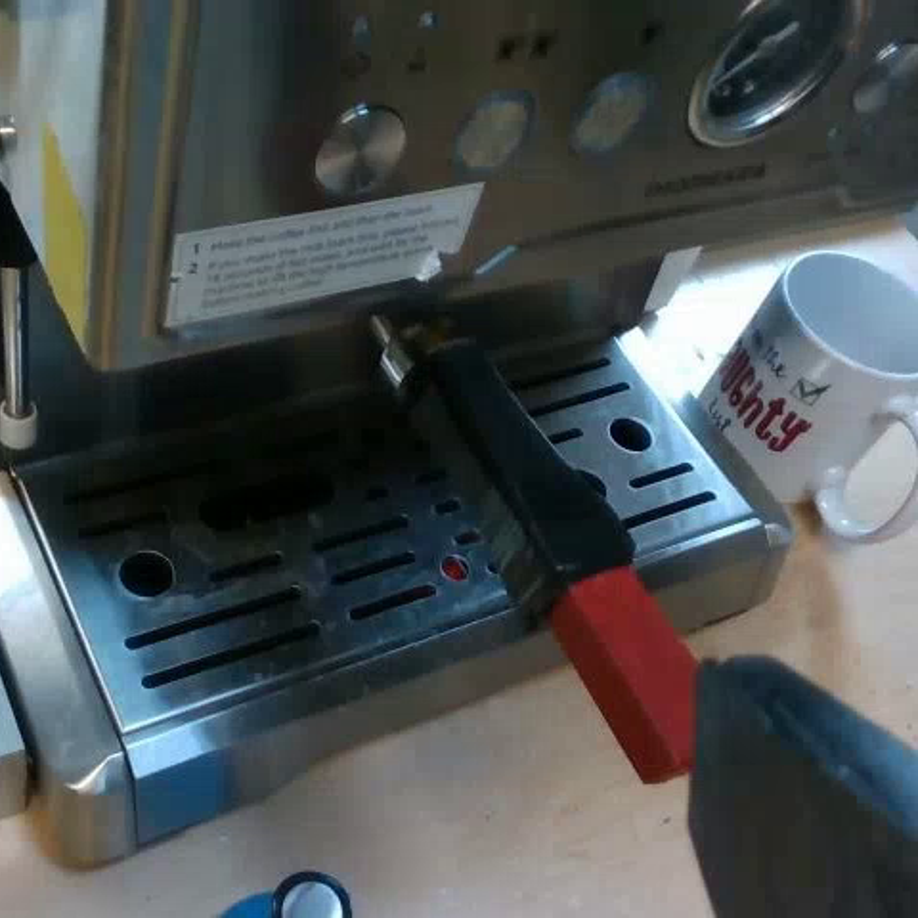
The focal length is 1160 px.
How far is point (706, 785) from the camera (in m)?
0.117
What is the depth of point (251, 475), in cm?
44.4
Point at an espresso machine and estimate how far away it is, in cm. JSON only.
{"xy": [138, 234], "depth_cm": 21.1}
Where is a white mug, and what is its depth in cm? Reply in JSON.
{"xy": [813, 381], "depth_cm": 51.4}
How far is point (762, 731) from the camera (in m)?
0.103
